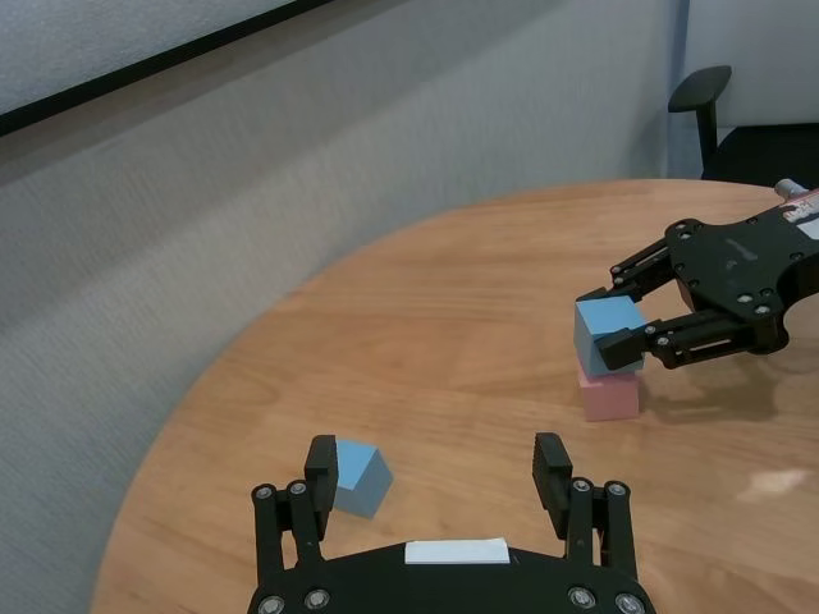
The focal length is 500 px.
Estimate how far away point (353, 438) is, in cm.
34.7
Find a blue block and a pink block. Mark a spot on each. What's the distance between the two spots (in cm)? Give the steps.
Blue block: at (365, 479), depth ≈ 28.4 cm
Pink block: at (609, 395), depth ≈ 28.1 cm
Offset in the image plane ≈ 14.5 cm
Depth offset = 28.4 − 28.1 = 0.3 cm
Distance = √(offset in the image plane² + depth offset²) = √(14.5² + 0.3²) = 14.5 cm
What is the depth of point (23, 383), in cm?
38.8
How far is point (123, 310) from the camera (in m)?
0.431
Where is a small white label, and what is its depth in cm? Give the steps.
Position in the image: (456, 550)
Opposite edges: (406, 551), (507, 551)
Size in the image = 507 − 406 = 101 px
True size ≈ 2.3 cm
Depth = focal length × true size ÷ size in the image = 500 × 2.3 ÷ 101 = 11.4 cm
